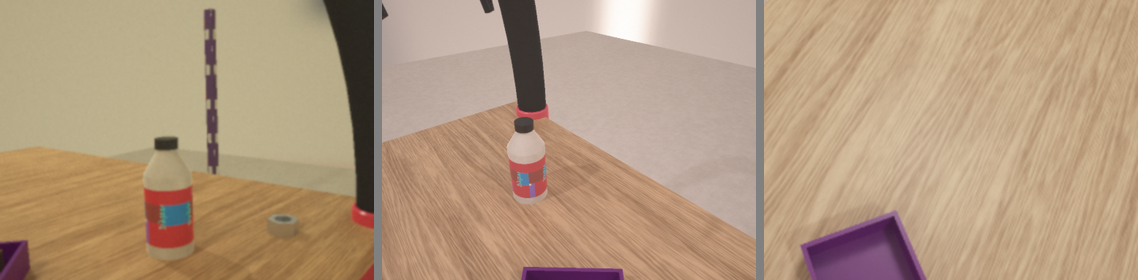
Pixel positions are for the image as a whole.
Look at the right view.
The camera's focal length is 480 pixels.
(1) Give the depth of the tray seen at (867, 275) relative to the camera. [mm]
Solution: 460 mm, roughly.
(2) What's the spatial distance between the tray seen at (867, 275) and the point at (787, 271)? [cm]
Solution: Around 8.0 cm.
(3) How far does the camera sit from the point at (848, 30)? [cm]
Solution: 60.7 cm from the camera.
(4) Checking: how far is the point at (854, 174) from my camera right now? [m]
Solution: It's roughly 0.513 m from the lens.
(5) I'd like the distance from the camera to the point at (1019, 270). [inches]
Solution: That's 19.4 in.
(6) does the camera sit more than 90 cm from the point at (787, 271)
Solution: No
